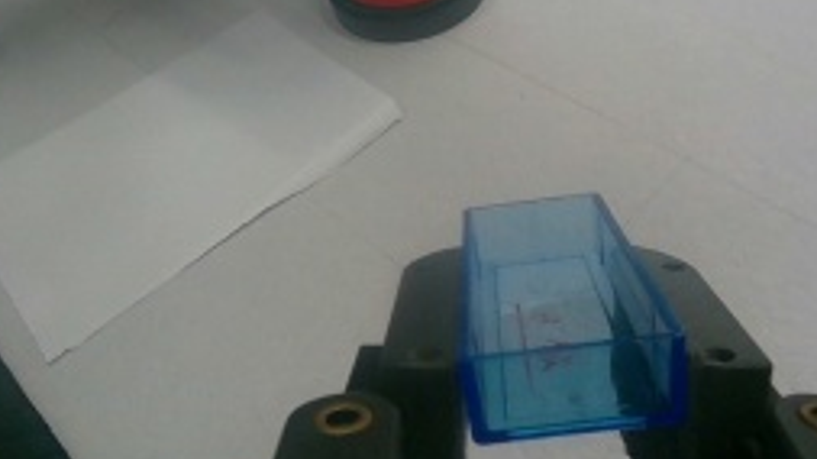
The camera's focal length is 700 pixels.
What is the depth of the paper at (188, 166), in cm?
25.6
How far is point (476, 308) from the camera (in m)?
0.091
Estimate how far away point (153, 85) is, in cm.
29.7
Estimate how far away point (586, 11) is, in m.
0.287
